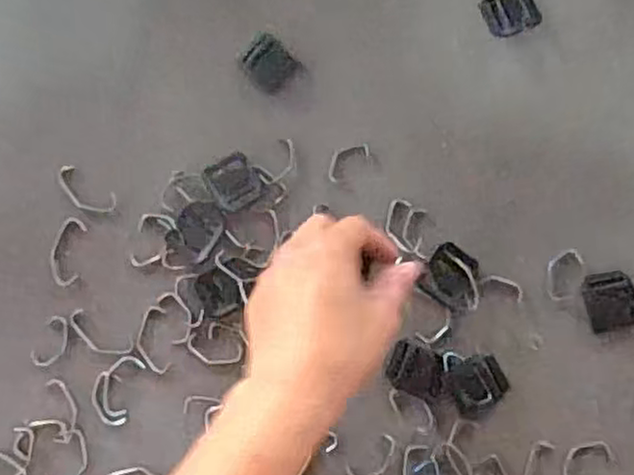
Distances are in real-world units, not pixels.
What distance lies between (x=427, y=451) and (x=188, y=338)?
161mm

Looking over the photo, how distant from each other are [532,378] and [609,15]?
0.237 metres

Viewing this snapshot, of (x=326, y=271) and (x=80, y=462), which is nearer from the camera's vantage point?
(x=326, y=271)

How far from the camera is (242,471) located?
0.898ft

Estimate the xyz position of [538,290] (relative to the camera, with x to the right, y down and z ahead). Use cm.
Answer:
(13.6, 3.3, 42.7)

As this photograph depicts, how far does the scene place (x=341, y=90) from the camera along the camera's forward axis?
446 mm

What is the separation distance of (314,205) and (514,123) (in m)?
0.139

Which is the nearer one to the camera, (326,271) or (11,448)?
(326,271)

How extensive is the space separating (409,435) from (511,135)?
199mm

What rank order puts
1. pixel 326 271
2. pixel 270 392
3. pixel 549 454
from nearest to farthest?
pixel 270 392, pixel 326 271, pixel 549 454

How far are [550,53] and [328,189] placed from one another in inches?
6.67

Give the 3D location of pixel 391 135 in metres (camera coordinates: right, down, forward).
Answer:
(0.048, -0.066, 0.443)

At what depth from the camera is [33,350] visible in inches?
16.72

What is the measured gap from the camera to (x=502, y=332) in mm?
423

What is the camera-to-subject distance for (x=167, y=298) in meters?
0.429

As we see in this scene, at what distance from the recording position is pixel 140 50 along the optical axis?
457mm

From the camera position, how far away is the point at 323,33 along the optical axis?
44.8cm

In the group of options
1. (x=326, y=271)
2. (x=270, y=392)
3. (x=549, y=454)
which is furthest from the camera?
(x=549, y=454)

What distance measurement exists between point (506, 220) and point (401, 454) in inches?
6.19

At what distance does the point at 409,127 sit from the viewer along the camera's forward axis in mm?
445

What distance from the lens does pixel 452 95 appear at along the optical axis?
45.0 cm

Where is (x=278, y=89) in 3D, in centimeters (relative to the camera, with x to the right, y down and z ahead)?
(-2.5, -9.6, 44.6)

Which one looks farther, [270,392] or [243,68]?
[243,68]
